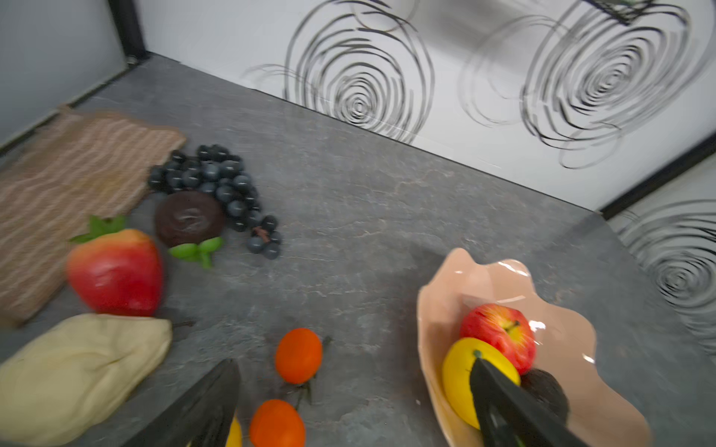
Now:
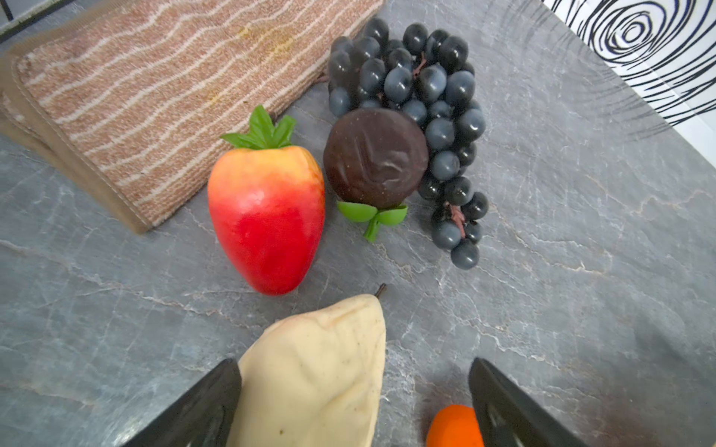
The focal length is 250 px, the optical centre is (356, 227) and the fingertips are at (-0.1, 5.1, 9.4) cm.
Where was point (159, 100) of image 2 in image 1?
[17, 242]
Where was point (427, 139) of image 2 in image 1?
[217, 198]
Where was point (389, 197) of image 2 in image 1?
[198, 234]
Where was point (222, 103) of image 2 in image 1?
[72, 228]
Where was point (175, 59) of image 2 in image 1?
[27, 214]
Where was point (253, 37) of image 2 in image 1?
[88, 184]
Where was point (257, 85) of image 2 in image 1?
[97, 210]
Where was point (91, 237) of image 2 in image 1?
out of view
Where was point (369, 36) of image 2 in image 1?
[170, 160]
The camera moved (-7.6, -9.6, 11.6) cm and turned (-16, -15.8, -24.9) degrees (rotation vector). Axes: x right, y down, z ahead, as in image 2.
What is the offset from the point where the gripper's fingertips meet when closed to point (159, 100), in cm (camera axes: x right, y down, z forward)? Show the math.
Match in image 1: (17, 242)
Lens distortion: small, but non-square pixels can throw off triangulation
Estimated depth ≈ 14.7 cm
Right of the camera ≈ -11.6 cm
Down from the camera ≈ -7.0 cm
Offset = (right, down, depth) − fingertips = (-11.6, -7.0, 14.7) − (-0.1, 5.1, 9.4) = (-11.5, -12.1, 5.3) cm
Would closing now pinch that exact spot? no
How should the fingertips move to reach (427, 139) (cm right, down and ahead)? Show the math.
Match in image 1: (217, 198)
Lens distortion: small
With the camera's turn undone = (217, 198) rotated by (16, 15.8, 24.9) degrees = (326, 88)
Parallax in x = 326 − 427 = -101 px
Pixels from centre = 326 − 356 = -30 px
Depth = (focal length × move right − pixels from centre × move ahead) ÷ parallax = (250 × (-7.6) − (-30) × 11.6) ÷ (-101) = (-1900 − (-348)) ÷ (-101) = -1552 ÷ (-101) = 15.4 cm
Right of the camera ≈ 4.4 cm
Down from the camera ≈ -5.1 cm
Offset = (right, down, depth) − fingertips = (4.4, -5.1, 15.4) − (-0.1, 5.1, 9.4) = (4.5, -10.2, 6.0) cm
Would closing now pinch that exact spot? no
